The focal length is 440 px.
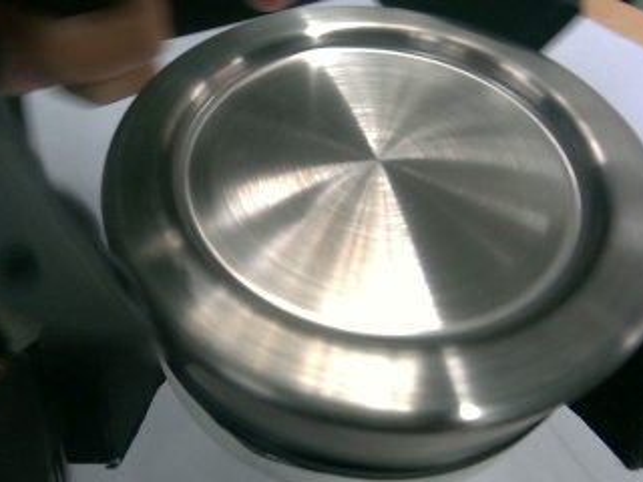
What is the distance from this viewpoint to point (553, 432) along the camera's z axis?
7.66 inches

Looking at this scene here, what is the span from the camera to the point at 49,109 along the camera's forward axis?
35.7cm

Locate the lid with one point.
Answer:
(386, 201)

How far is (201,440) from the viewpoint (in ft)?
0.64

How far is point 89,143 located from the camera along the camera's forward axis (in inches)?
12.96

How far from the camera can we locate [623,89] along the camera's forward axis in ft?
1.16

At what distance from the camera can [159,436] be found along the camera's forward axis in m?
0.20

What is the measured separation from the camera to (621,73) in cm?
36.7

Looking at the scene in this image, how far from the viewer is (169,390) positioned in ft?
0.69
